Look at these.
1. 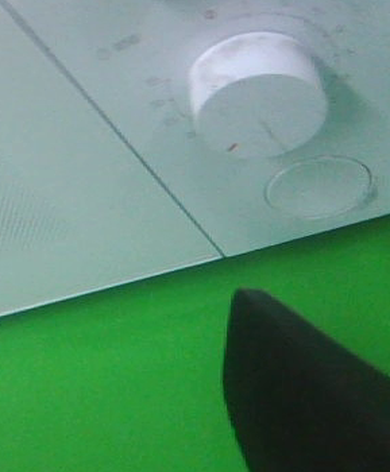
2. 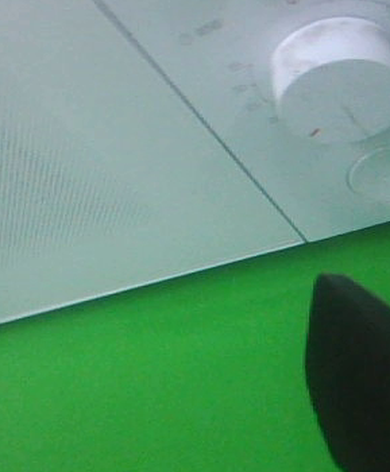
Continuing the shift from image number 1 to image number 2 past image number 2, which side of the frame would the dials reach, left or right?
Right.

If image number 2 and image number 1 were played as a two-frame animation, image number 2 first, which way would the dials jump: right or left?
Left.

